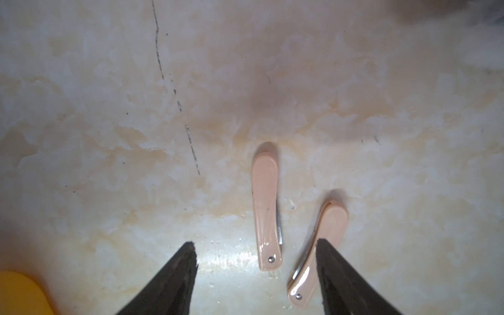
What is the real-world size of the salmon-pink fruit knife near column 264, row 165 at its longest? (in mm) No need to be exact.
106 mm.
distance from camera to the salmon-pink fruit knife near column 264, row 165? (in mm) No need to be exact.
151 mm.
How far should the jaws open to grab the salmon-pink fruit knife near column 264, row 165? (in mm) No need to be exact.
22 mm.
